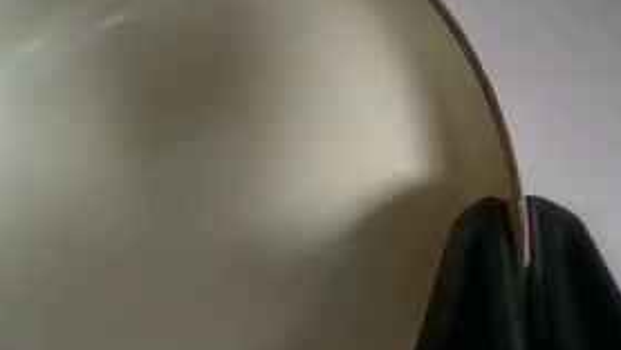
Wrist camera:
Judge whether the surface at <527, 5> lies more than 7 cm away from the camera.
Yep.

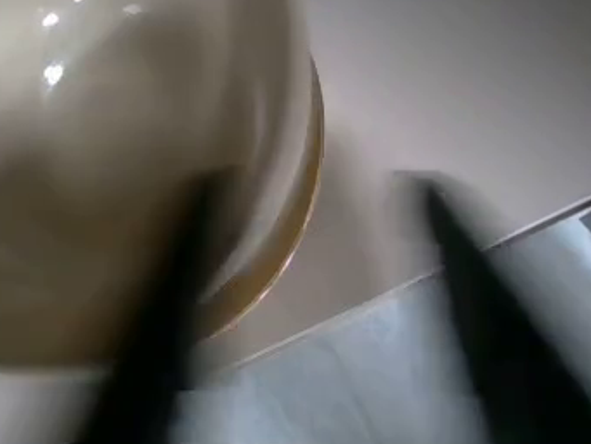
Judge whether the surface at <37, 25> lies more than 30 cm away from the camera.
Nope.

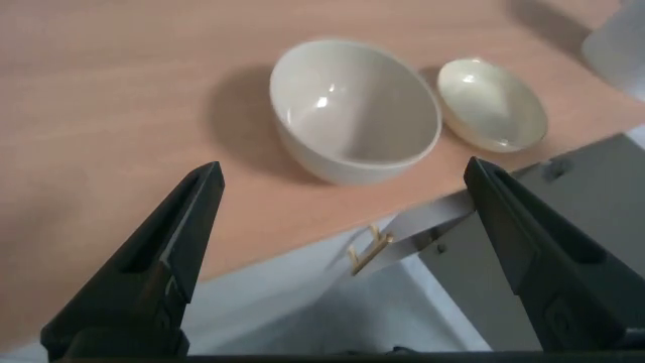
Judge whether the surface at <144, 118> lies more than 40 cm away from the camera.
Nope.

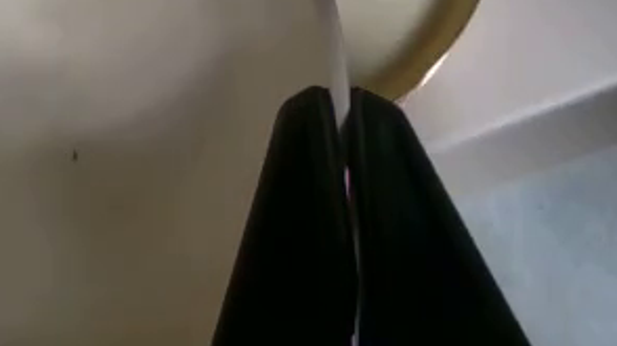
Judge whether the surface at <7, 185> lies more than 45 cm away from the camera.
Nope.

